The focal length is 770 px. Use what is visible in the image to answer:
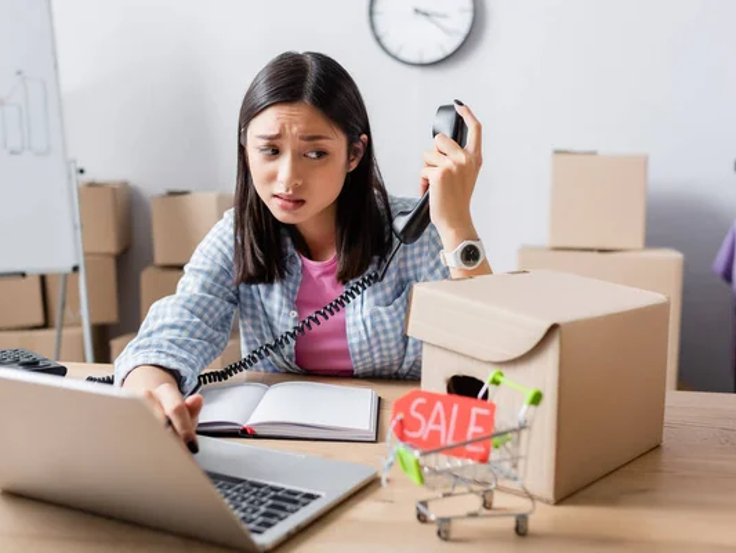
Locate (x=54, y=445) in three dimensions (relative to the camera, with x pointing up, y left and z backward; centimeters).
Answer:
(-14, 26, -63)

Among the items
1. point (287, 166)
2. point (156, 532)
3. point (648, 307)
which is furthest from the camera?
point (287, 166)

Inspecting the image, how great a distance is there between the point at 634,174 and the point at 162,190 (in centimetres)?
182

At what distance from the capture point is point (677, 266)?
7.75 feet

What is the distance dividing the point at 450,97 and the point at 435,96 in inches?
2.3

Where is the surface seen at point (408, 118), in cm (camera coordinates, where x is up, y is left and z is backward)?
(60, -15, -291)

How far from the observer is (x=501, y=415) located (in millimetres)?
726

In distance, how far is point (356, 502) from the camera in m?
0.73

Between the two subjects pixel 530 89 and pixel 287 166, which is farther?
pixel 530 89

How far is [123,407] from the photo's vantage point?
0.53 m

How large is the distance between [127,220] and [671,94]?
2.12 m

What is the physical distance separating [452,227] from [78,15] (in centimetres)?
245

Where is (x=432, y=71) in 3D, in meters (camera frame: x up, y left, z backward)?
(0.77, -0.24, -2.88)

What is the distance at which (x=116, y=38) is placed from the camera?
307 cm

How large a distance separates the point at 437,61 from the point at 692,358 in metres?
1.43

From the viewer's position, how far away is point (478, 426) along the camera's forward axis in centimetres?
64

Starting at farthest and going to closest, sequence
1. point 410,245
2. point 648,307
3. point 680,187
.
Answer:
point 680,187
point 410,245
point 648,307

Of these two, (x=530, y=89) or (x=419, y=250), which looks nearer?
(x=419, y=250)

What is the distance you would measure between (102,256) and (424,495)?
8.15ft

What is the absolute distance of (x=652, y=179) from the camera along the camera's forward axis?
276cm

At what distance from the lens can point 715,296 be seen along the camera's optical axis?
275 cm

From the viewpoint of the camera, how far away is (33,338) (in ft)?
8.89

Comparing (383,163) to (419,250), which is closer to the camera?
(419,250)
